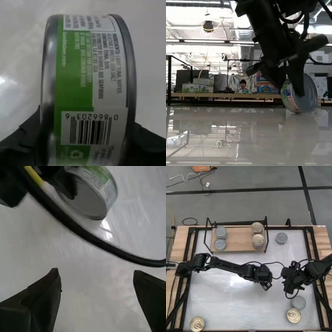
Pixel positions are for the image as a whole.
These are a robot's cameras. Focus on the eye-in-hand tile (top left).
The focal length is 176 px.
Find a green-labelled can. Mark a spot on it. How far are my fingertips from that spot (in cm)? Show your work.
Where the fingertips would meet: at (73, 114), depth ≈ 11.0 cm
Green-labelled can: at (88, 87), depth ≈ 6.6 cm
Ahead = object depth - fingertip depth = 6.6 - 11.0 = -4.4 cm
Right of the fingertips ≈ 0.2 cm
Down from the fingertips ≈ -1.8 cm
Total distance = √(ahead² + right² + down²) = √((-4.4)² + 0.2² + (-1.8)²) = 4.8 cm
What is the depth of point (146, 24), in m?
0.168
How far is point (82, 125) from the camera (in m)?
0.067
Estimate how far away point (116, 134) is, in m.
0.067
